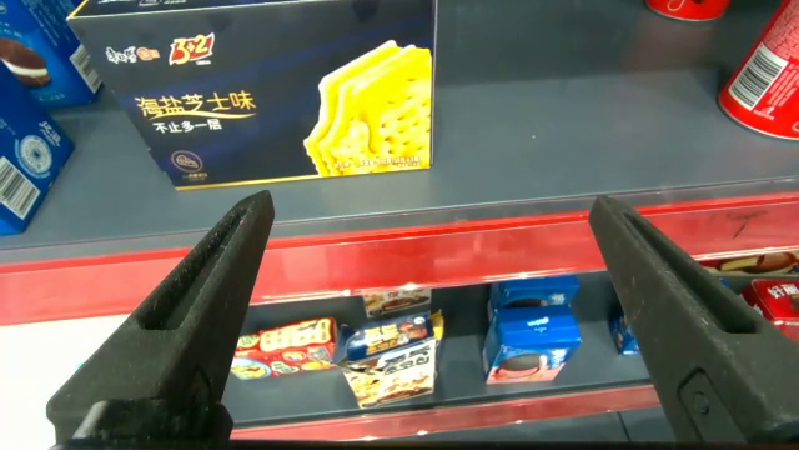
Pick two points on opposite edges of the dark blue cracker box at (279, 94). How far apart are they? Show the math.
Physical size ~ 15.7 cm
Opposite edges: (116, 94), (432, 94)
Size in the image = 432 - 116 = 316 px
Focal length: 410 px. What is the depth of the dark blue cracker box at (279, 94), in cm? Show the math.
Depth = focal length * physical size / size in the image = 410 * 15.7 / 316 = 20.4 cm
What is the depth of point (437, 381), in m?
0.565
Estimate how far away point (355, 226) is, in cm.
22.8
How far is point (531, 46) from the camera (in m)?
0.336
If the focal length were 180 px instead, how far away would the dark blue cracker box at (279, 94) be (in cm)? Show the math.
Depth = focal length * physical size / size in the image = 180 * 15.7 / 316 = 8.9 cm
